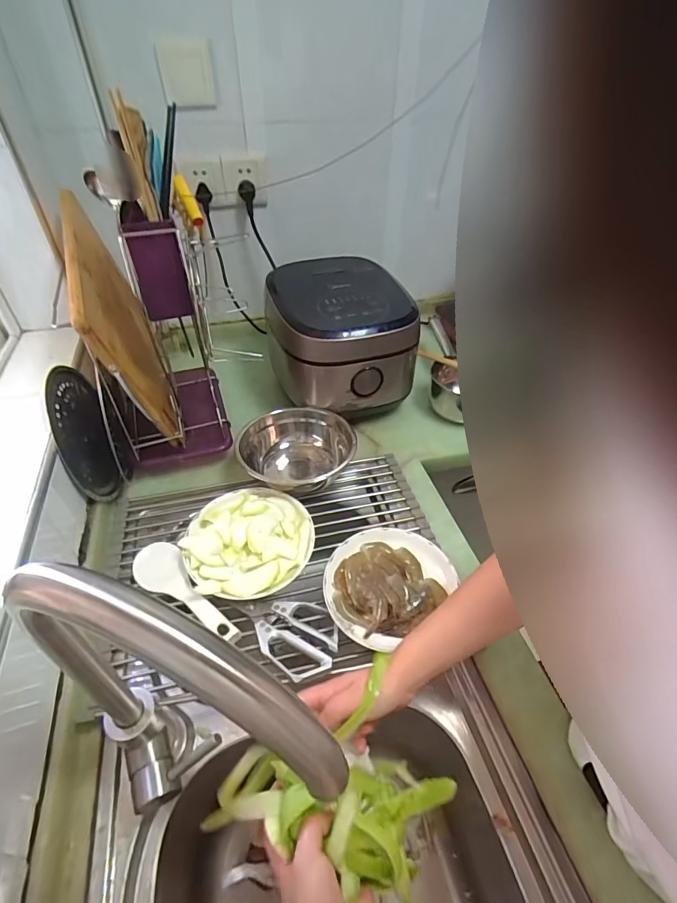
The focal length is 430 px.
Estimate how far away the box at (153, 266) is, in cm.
56.2
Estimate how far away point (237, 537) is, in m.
0.591
